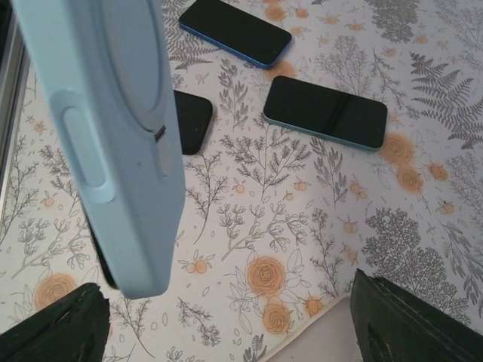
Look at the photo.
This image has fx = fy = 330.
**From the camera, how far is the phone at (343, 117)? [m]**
About 0.390 m from the camera.

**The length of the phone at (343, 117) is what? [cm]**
Approximately 14.6 cm.

